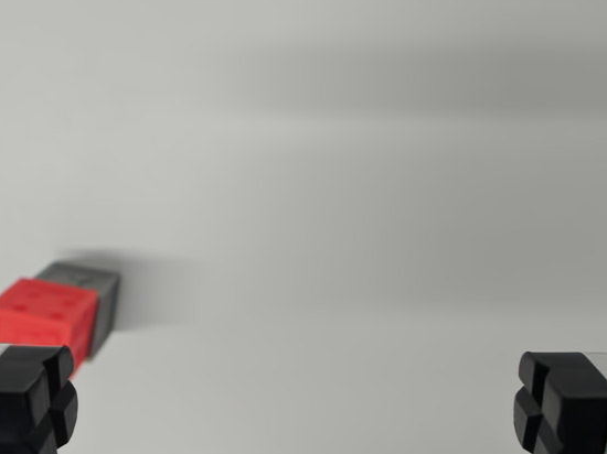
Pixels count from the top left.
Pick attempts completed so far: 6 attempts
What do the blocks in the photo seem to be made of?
The blocks seem to be made of plastic.
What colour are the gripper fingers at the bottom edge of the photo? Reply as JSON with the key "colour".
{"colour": "black"}
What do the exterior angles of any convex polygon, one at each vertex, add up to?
360 degrees
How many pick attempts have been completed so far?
So far, 6 pick attempts have been completed.
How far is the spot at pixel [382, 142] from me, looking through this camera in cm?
Roughly 44.3 centimeters.
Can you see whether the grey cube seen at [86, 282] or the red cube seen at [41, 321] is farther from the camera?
The grey cube.
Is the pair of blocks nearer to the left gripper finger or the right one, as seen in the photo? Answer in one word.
Left
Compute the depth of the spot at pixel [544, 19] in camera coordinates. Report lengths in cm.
Roughly 42.5 centimeters.
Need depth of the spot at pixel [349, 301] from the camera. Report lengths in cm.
Roughly 47.2 centimeters.
